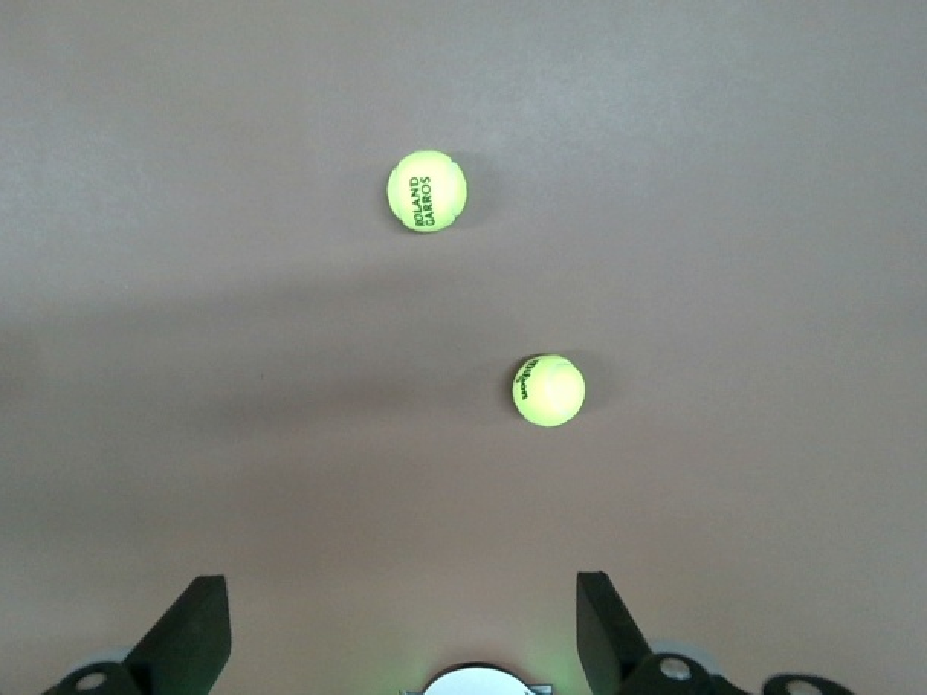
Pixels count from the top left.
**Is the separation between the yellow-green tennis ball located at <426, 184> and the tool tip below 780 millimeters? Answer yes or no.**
yes

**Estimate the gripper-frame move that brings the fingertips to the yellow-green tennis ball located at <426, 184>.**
right 2 millimeters, then up 174 millimeters, then forward 350 millimeters

